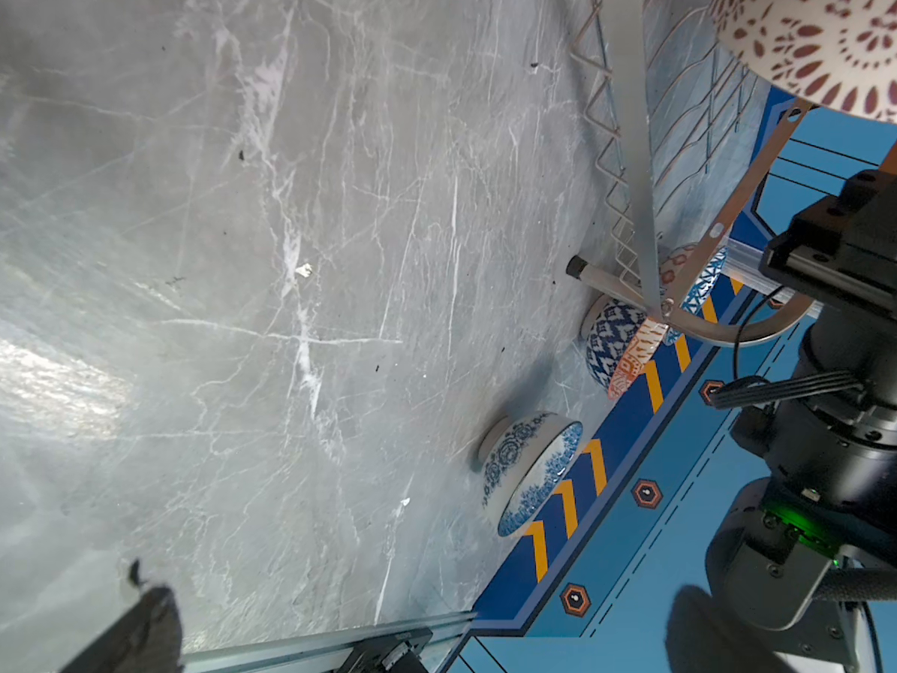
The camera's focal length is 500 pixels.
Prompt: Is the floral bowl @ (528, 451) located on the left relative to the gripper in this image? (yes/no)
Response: No.

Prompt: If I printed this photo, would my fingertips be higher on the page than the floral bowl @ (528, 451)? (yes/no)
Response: No.

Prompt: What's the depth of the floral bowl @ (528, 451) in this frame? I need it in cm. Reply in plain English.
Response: From the viewpoint of this photo, the floral bowl @ (528, 451) is 41.3 centimeters away.

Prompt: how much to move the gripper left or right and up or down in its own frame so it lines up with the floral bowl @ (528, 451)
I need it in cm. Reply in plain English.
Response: Aligning the claw with the floral bowl @ (528, 451) in gripper coordinates takes 8.7 centimeters to the right and 18.2 centimeters down.

